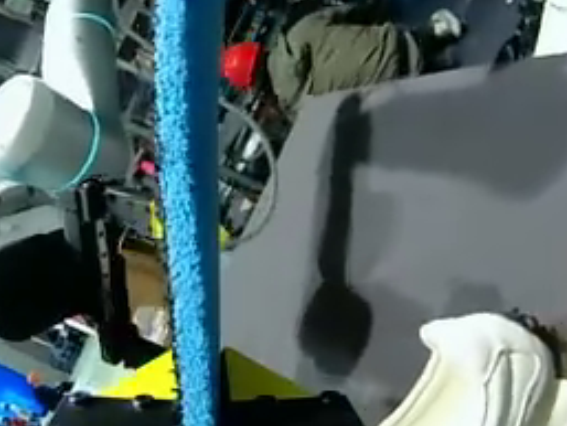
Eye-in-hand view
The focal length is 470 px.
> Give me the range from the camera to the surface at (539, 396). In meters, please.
0.224
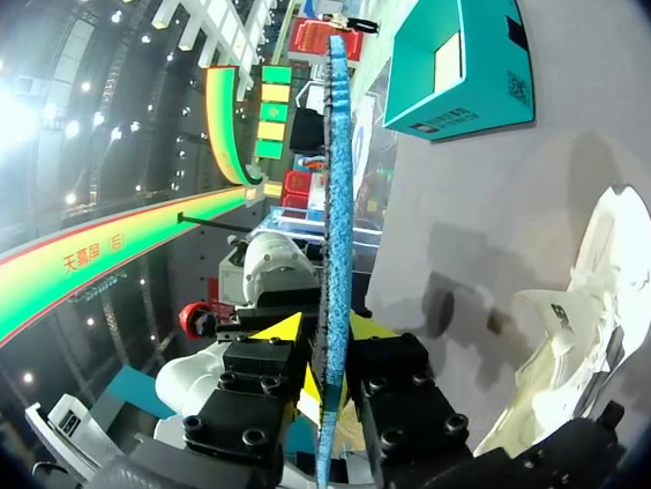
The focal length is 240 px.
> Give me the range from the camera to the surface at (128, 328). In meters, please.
4.631
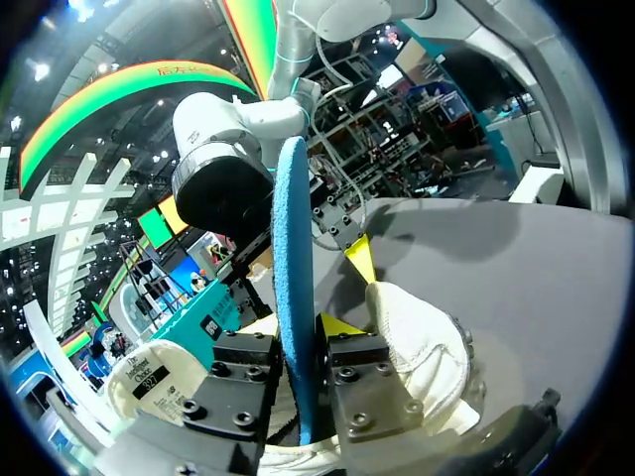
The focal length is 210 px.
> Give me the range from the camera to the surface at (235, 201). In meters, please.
0.163
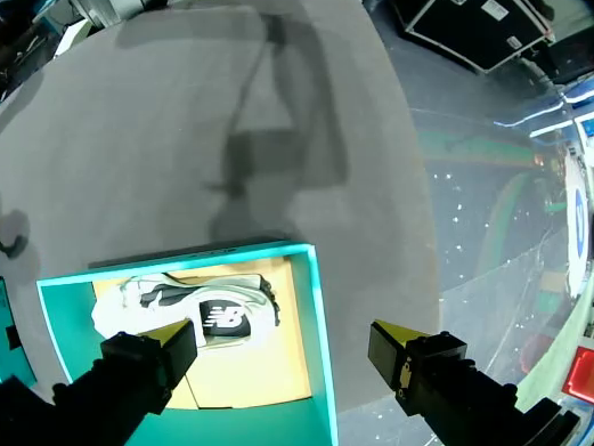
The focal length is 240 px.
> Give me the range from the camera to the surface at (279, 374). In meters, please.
0.346
